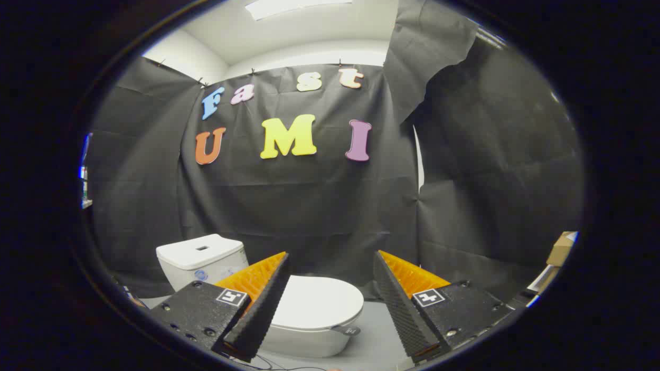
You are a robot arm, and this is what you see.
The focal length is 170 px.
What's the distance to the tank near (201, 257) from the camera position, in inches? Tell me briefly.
The tank near (201, 257) lies at roughly 15.8in from the camera.
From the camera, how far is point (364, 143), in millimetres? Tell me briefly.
Point (364, 143) lies at roughly 1061mm from the camera.
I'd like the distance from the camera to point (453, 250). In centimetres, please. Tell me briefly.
The z-distance from the camera to point (453, 250) is 53.2cm.
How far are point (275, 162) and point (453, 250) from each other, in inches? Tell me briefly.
Point (275, 162) and point (453, 250) are 47.2in apart.
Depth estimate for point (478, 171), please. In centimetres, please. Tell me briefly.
The distance from the camera to point (478, 171) is 43.6cm.
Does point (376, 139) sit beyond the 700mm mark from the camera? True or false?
true
